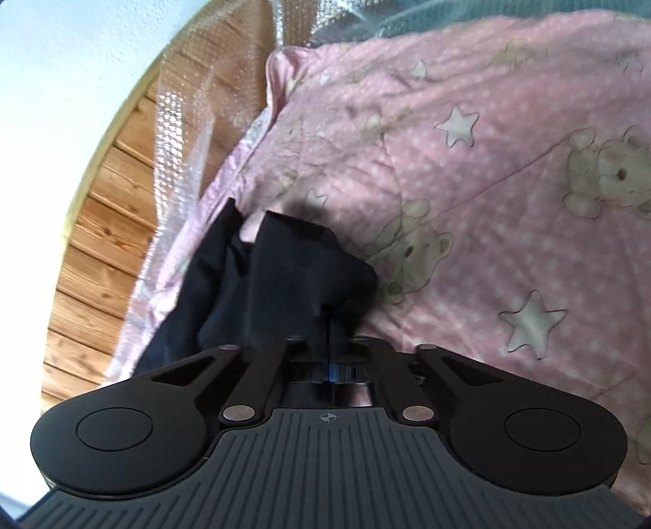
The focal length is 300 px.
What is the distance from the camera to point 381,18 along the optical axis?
334 mm

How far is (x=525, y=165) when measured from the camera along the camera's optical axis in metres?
0.13

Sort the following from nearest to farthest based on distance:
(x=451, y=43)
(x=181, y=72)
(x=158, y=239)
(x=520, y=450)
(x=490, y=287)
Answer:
(x=520, y=450)
(x=490, y=287)
(x=451, y=43)
(x=181, y=72)
(x=158, y=239)

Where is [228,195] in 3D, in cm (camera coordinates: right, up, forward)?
(-15.5, 9.3, 43.0)

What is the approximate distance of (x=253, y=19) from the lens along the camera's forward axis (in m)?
0.38

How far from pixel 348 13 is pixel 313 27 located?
2.66 inches

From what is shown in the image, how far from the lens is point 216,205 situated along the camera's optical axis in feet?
1.45

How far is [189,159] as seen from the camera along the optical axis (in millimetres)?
431

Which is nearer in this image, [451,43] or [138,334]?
[451,43]

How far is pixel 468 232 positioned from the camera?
14.8cm

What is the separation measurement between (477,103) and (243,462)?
215 mm

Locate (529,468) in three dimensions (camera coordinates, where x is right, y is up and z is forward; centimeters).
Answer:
(3.6, -3.8, 3.5)

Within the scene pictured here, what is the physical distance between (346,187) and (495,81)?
0.464ft

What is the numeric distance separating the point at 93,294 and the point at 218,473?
1.841ft

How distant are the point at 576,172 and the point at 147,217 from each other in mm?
549

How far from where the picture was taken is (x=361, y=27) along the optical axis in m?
0.36

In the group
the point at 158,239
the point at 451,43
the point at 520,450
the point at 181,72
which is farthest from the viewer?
the point at 158,239

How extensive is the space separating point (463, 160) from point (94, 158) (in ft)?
1.69

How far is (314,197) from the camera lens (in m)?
0.26

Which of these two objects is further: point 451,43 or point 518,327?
point 451,43

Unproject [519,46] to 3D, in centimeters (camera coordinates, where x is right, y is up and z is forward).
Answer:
(14.5, 16.3, 15.5)

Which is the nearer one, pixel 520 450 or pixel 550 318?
pixel 520 450

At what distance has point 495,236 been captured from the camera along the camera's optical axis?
136mm
